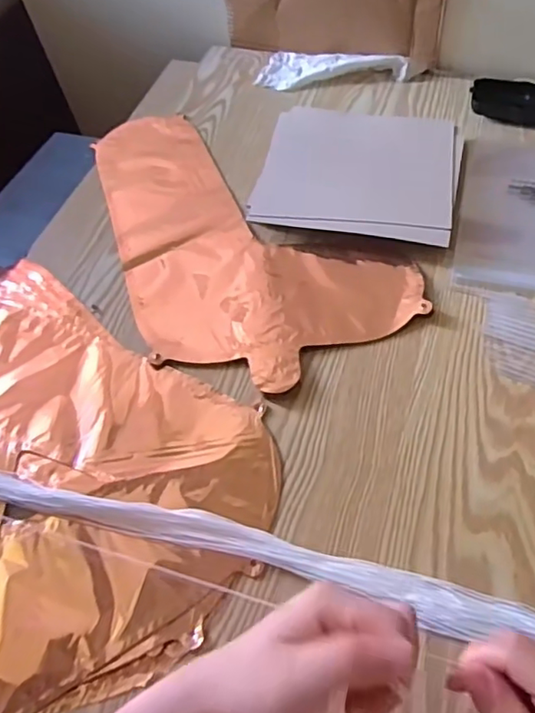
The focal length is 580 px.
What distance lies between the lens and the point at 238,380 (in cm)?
49.1

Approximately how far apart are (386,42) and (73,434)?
1.926 ft

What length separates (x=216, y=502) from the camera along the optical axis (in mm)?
435

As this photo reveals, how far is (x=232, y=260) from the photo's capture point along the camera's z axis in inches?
22.06

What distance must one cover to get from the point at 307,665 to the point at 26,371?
1.184ft

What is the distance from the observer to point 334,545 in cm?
41.5

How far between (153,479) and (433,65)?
59.4 centimetres

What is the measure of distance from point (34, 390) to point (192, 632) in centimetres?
23.4

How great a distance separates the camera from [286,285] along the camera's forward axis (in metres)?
0.534

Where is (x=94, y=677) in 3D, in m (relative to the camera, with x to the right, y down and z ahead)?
(-0.104, 0.191, 0.386)

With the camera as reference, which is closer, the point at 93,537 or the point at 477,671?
the point at 477,671

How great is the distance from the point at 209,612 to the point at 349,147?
46.5cm

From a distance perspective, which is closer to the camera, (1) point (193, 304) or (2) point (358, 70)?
(1) point (193, 304)

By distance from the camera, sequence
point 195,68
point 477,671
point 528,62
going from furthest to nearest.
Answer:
point 195,68, point 528,62, point 477,671

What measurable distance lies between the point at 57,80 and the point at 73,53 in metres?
0.056

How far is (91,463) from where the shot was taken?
0.460 metres

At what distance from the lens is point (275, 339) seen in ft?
1.637

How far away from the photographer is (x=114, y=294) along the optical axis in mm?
561

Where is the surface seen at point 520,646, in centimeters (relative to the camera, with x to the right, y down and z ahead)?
(11.4, 12.8, 27.8)

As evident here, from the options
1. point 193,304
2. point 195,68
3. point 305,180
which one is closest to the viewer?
point 193,304

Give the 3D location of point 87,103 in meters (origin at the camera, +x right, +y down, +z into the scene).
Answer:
(-0.335, -0.475, 1.049)

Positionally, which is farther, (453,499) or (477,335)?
(477,335)

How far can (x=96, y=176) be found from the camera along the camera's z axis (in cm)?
65.1
